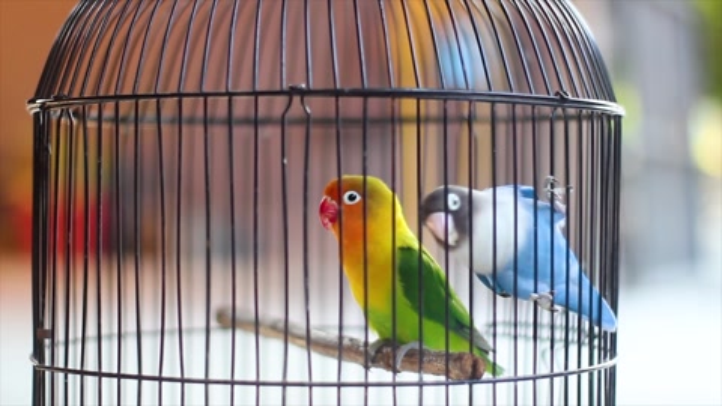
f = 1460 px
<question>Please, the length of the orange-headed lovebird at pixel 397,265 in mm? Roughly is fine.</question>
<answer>around 149 mm</answer>
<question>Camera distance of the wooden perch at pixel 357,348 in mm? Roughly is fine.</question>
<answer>around 900 mm</answer>
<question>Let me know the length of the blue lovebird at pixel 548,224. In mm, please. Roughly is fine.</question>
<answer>around 131 mm</answer>
